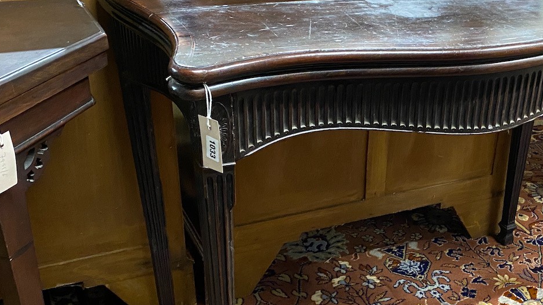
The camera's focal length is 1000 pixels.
Distance from the serpentine table top seen at (374, 81) to the reeded leg detail seen at (222, 302)? About 0.44 meters, straight-line.
Which is nearest the camera out of the white paper tag seen at (4, 162) and the reeded leg detail seen at (222, 302)? The white paper tag sits closer.
